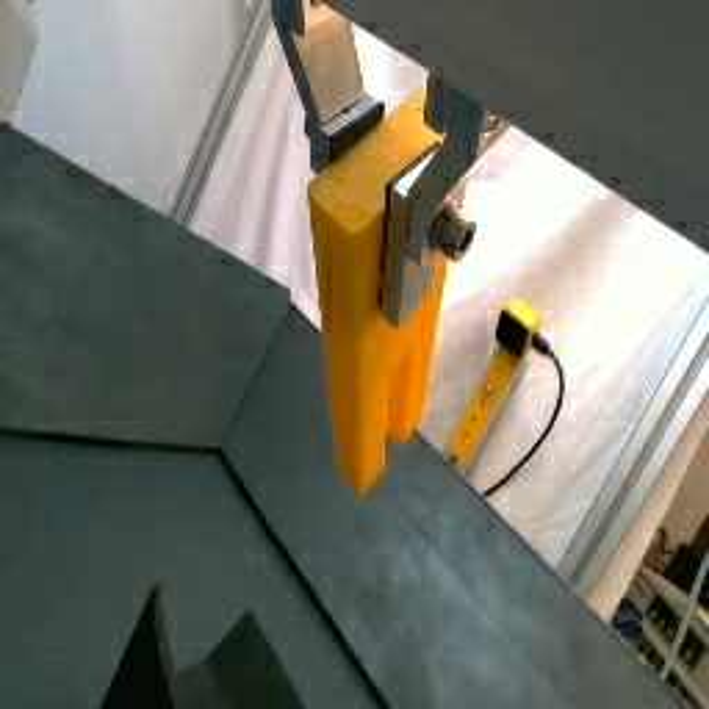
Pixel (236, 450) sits 54.4 centimetres from the camera.
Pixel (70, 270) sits 41.7 centimetres from the camera.
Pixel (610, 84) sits 6.2 centimetres from the camera.
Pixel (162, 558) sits 37.0 centimetres from the camera.
